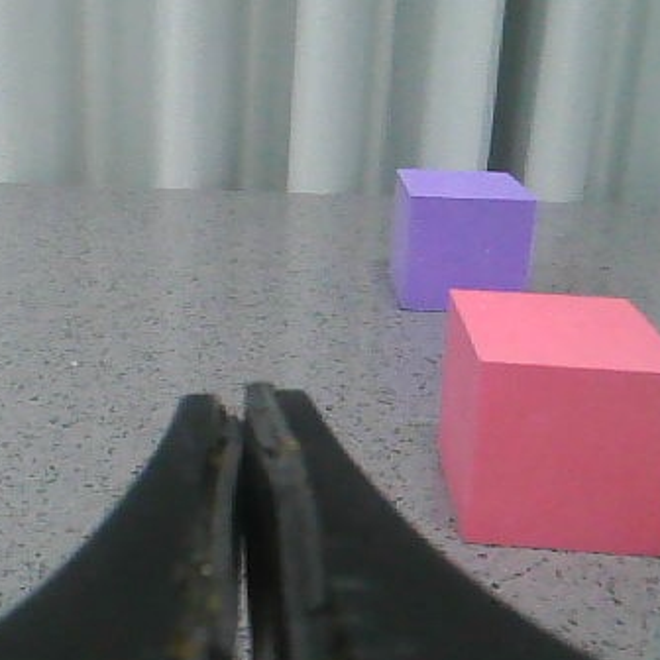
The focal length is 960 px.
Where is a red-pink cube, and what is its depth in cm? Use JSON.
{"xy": [566, 393], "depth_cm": 27.9}
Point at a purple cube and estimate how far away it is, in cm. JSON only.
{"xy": [462, 226], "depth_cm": 47.1}
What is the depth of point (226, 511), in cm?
9.5
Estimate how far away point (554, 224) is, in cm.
64.8
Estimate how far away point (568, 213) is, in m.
0.677
